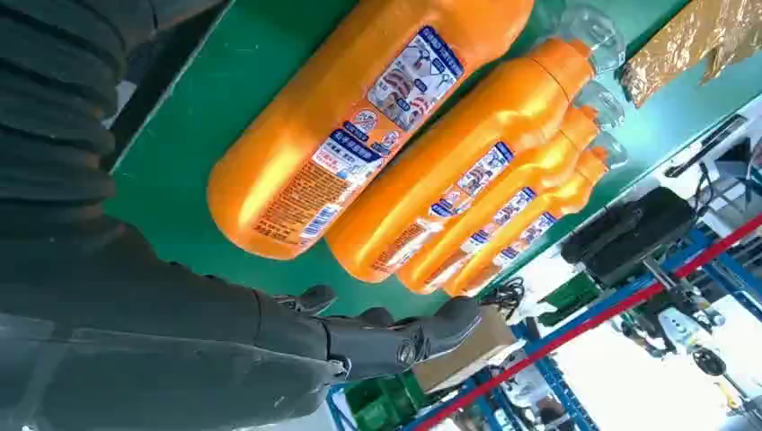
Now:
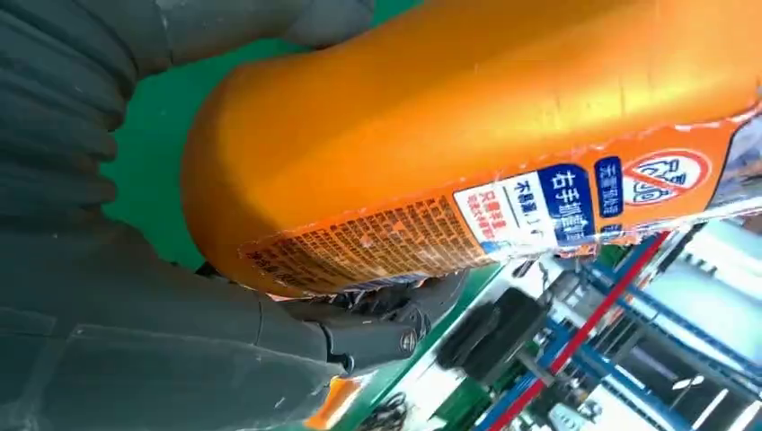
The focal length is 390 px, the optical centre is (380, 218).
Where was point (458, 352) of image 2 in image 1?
[589, 246]
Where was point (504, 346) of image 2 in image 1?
[639, 247]
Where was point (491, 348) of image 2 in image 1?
[623, 248]
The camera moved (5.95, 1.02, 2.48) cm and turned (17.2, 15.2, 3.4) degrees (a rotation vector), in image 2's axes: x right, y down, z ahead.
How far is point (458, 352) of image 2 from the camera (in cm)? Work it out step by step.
Same point in image 1: (589, 246)
Lens distortion: small
With the camera's turn undone = (589, 246) rotated by (-17.2, -15.2, -3.4) degrees = (482, 352)
Shift in x = 482 - 458 = 24 px
Pixels from centre = 482 - 380 = 102 px
Depth = (focal length * move right - pixels from centre * move ahead) / shift = (390 * 5.95 - 102 * 2.48) / 24 = (2320.5 - 252.96) / 24 = 2067.54 / 24 = 86.1 cm
